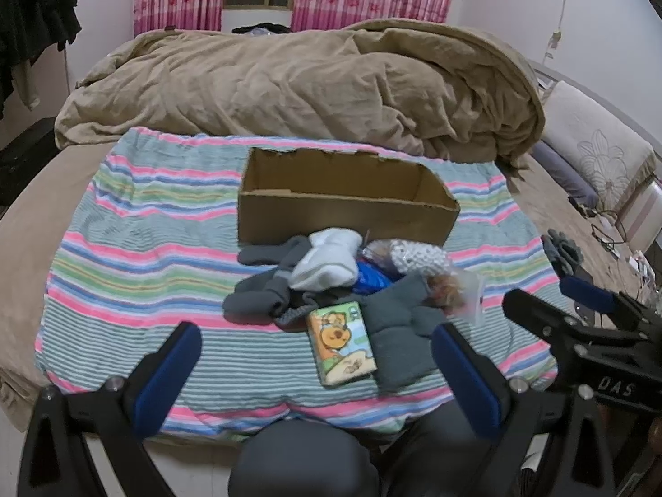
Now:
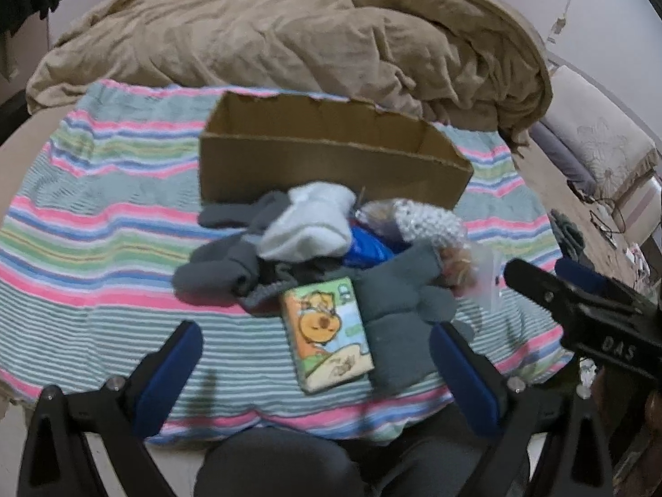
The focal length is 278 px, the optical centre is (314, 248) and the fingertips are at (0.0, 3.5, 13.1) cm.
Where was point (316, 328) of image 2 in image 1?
[333, 338]
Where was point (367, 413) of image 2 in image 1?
[373, 407]
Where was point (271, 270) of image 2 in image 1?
[299, 297]
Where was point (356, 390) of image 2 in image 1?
[364, 386]
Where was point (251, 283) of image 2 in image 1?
[284, 307]
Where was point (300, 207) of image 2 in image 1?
[319, 250]
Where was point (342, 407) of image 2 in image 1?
[354, 400]
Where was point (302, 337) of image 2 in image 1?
[322, 344]
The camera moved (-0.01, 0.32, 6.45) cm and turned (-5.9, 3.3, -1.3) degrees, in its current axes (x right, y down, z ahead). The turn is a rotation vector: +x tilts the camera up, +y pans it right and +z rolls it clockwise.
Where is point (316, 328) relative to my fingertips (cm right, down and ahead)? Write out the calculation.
In image 1: (333, 338)
Lens distortion: too large to triangulate
Depth ≈ 15.9 cm
Right of the camera = (x − centre x) × depth / focal length = (316 − 314) × 15.9 / 278 = 0.1 cm
Down from the camera = (y − centre y) × depth / focal length = (328 − 248) × 15.9 / 278 = 4.6 cm
From the fingertips = (right, down, depth) − fingertips = (0.1, 4.6, 15.9) − (0.0, 3.5, 13.1) = (0.1, 1.1, 2.8) cm
Is that point where the fingertips would close? no
